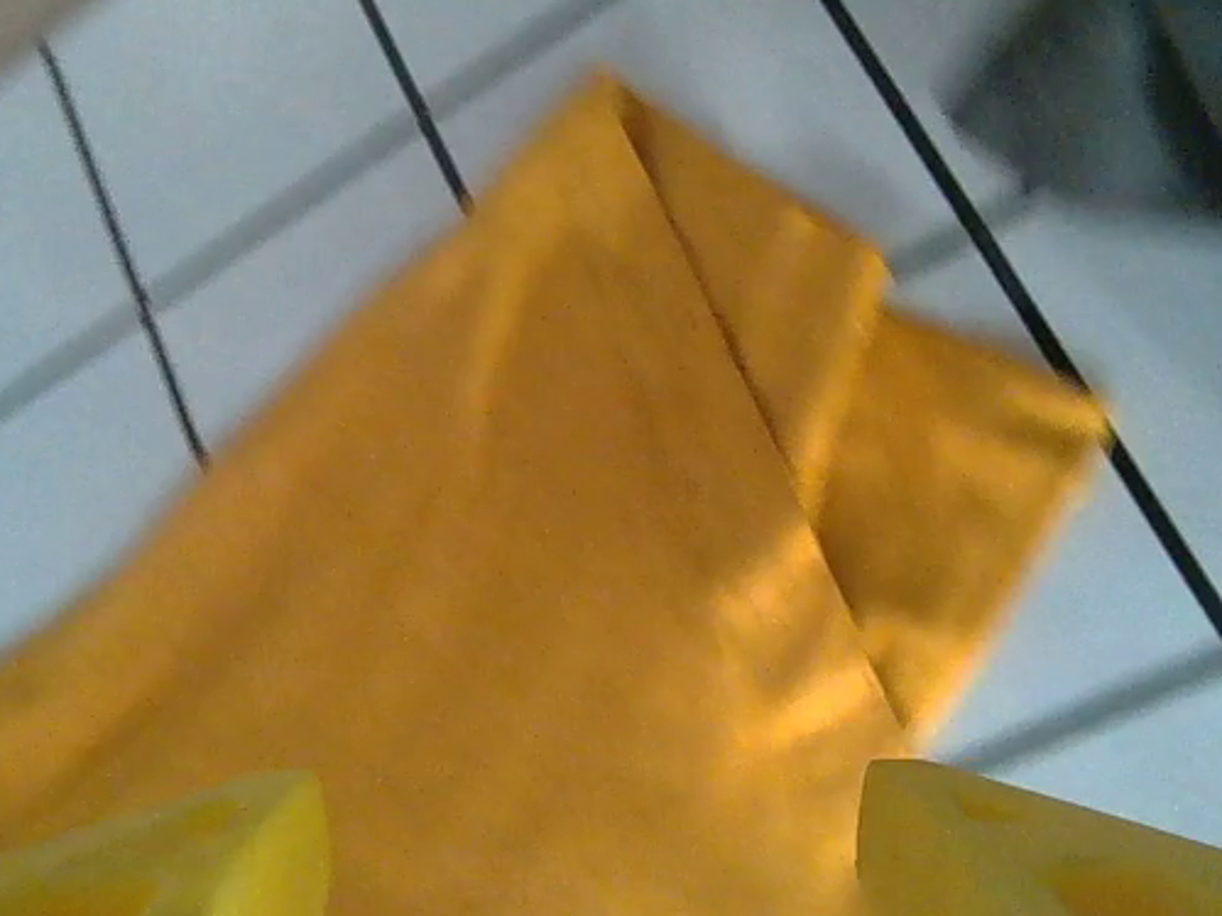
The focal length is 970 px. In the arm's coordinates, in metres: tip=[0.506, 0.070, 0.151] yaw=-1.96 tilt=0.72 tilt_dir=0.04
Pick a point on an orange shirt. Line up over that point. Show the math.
Orange shirt: at (571, 596)
Going straight down, the gripper lands at: (785, 712)
Offset right in the picture ≈ -0.047 m
Offset up in the picture ≈ 0.026 m
Picture right, in the arm's axes = (cos(yaw), sin(yaw)) = (cos(-1.96), sin(-1.96)) = (-0.379, -0.925)
Picture up, in the arm's axes = (-sin(yaw), cos(yaw)) = (0.925, -0.379)
Move = offset right × picture right + offset up × picture up = -0.047 × (-0.379, -0.925) + 0.026 × (0.925, -0.379) = (0.042, 0.034) m
Goal = tip + move = (0.506, 0.070) + (0.042, 0.034) = (0.548, 0.104) m
Distance to move = √(0.042² + 0.034²) = 0.054 m
Lined up before moving (within 0.02 m)? 0.054 ≥ 0.02, so no
